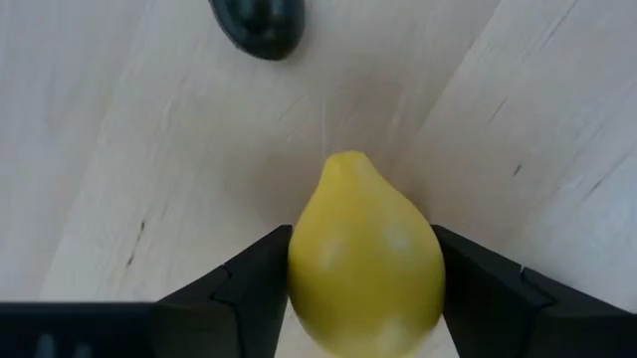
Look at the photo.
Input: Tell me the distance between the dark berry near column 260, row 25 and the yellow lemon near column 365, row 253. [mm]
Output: 65 millimeters.
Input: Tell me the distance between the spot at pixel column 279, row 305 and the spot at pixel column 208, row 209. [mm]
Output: 41 millimeters.
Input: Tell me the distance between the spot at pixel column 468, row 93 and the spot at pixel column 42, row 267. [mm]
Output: 158 millimeters.
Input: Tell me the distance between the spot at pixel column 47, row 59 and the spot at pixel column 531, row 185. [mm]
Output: 160 millimeters.
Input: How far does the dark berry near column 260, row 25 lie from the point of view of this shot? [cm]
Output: 8.5 centimeters.
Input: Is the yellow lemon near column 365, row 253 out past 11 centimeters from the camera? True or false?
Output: False.
